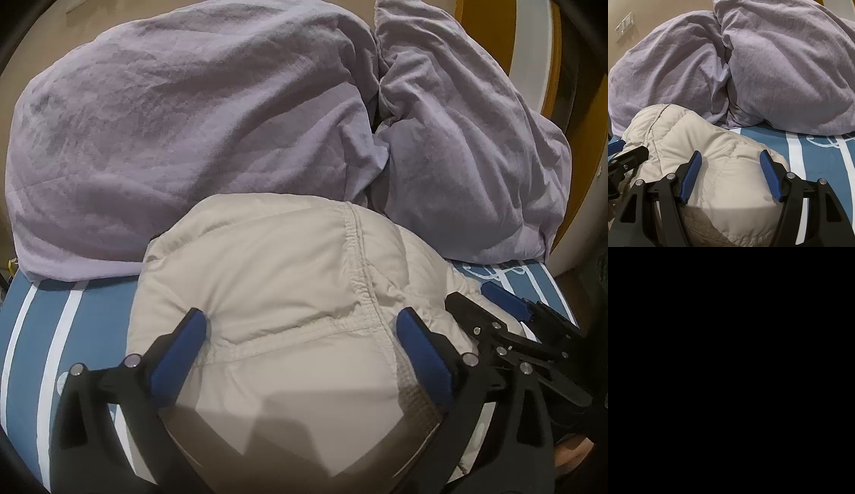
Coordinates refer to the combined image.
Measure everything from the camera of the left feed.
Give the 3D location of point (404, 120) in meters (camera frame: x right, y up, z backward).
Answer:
(0.122, 0.154, -0.231)

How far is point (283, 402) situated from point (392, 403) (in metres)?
0.05

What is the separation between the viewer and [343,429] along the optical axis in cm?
8.1

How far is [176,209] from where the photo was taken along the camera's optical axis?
193 millimetres

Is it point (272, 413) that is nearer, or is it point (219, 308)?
point (272, 413)

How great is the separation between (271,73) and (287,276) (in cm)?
18.1

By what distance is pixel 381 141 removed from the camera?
0.25 metres

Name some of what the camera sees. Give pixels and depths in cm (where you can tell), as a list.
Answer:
- beige padded jacket (288, 273): 12.2 cm
- blue striped bed sheet (94, 304)
- big crumpled lilac duvet (189, 134): 17.1 cm

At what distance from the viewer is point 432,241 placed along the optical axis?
0.966 feet

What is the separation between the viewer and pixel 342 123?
0.742ft

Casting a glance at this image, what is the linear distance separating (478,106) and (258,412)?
370 mm

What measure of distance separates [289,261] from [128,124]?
0.20m

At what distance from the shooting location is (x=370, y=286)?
123mm

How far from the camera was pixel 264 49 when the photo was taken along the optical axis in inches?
5.88

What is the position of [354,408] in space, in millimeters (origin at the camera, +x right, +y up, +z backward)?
(24, -73, -86)

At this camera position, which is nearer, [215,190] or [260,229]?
[260,229]

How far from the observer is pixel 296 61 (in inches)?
6.59

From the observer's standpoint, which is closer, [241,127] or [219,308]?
[219,308]
